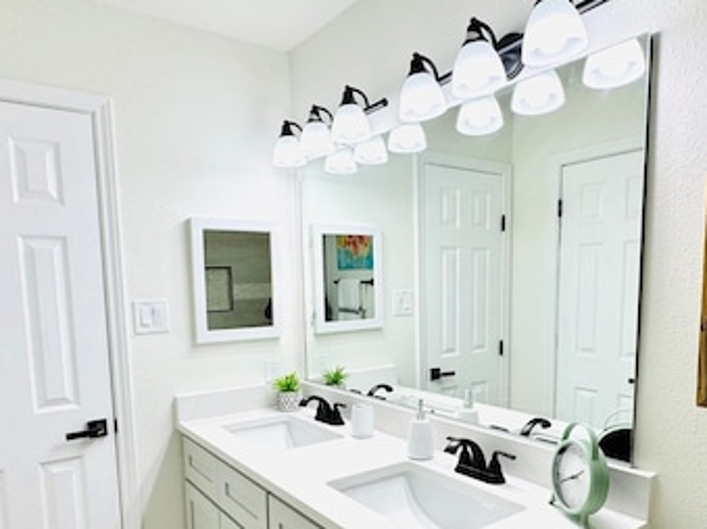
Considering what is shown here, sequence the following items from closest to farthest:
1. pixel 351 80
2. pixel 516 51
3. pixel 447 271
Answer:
pixel 516 51 < pixel 447 271 < pixel 351 80

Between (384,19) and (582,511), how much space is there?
1.70 meters

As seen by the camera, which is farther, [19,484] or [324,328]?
[324,328]

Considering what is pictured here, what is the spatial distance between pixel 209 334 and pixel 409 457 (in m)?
1.04

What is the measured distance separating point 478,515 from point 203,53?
2.00 m

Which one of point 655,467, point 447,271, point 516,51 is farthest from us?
point 447,271

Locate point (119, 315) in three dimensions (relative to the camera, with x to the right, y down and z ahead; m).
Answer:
(-0.88, 0.21, 2.07)

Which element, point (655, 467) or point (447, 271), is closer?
point (655, 467)

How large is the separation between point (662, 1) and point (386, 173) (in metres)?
0.99

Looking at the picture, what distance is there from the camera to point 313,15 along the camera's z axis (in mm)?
2272

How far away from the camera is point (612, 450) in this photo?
1.31m

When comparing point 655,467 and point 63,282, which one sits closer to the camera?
point 655,467

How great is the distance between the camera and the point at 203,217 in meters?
2.28

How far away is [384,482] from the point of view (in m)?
1.58

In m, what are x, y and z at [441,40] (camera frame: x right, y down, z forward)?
(0.27, -0.67, 1.85)

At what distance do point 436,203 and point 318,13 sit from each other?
0.91 metres

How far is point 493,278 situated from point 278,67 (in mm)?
1437

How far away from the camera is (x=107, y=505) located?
2.00 meters

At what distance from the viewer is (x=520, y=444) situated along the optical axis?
1.47 metres

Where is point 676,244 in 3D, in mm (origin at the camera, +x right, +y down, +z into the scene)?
(711, -33, 1237)

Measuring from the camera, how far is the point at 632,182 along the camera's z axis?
4.37ft

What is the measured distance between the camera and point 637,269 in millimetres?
1305

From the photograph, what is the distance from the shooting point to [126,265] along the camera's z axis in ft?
6.90
